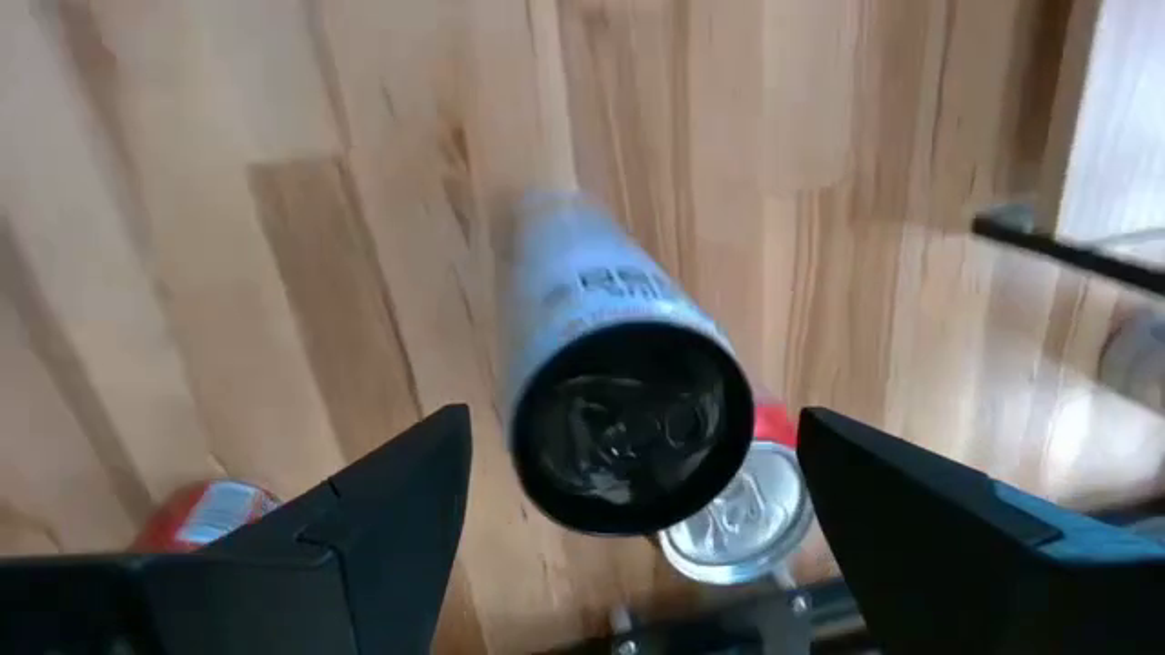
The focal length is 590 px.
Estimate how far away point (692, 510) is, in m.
0.138
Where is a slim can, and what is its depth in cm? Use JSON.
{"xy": [628, 397], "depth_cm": 12.7}
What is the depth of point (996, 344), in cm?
34.4
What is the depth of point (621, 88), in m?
0.251
